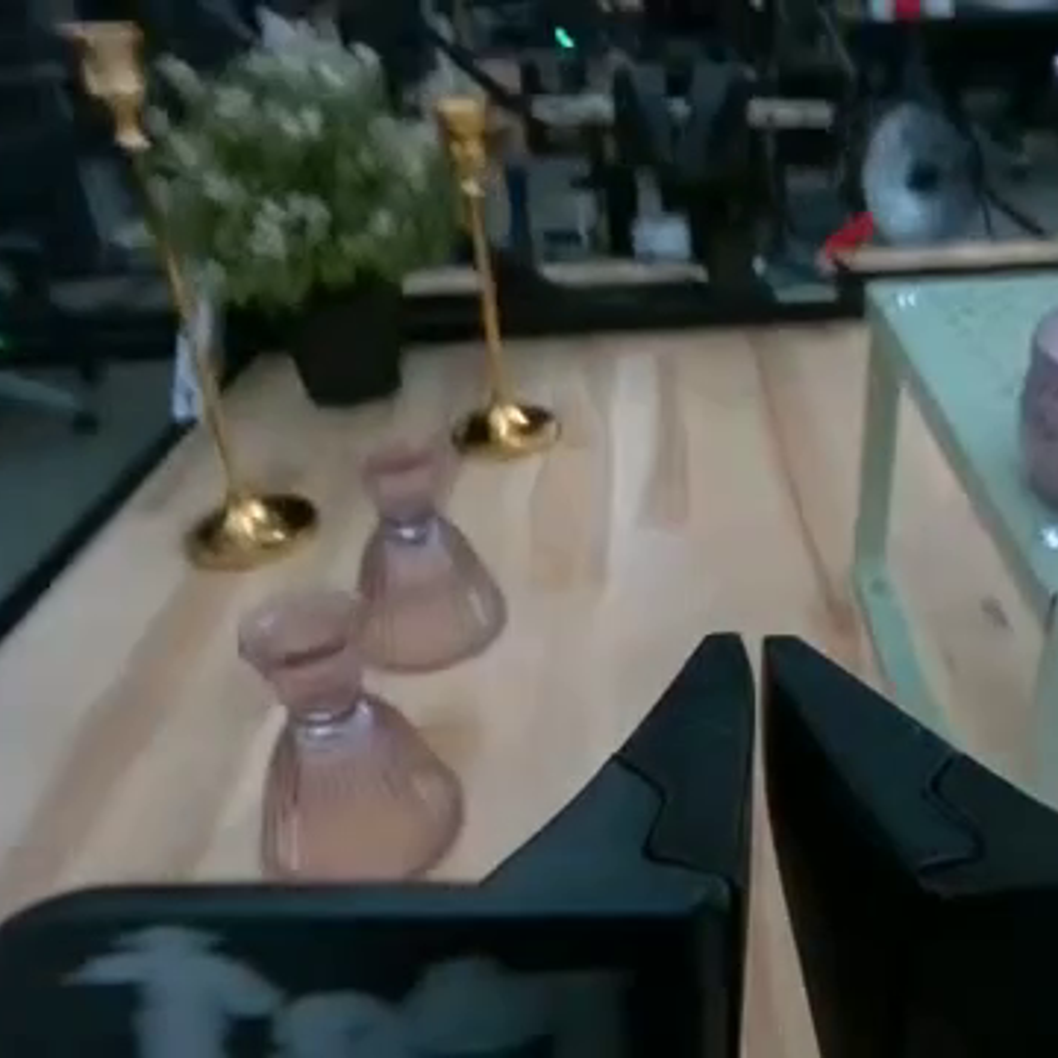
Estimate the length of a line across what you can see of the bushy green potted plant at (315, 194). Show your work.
Actual span ≈ 14.3 cm
Edges: (213, 278), (407, 120)
Span in the image = √((407 - 213)² + (278 - 120)²) = 250 px
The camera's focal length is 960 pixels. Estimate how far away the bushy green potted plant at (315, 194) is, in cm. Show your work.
Depth = focal length · actual span / span in the image = 960 · 14.3 / 250 = 54.9 cm
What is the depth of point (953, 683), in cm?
38.2
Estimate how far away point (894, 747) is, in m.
0.077
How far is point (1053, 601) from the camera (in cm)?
20.8
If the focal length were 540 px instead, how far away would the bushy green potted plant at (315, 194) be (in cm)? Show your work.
Depth = focal length · actual span / span in the image = 540 · 14.3 / 250 = 30.9 cm
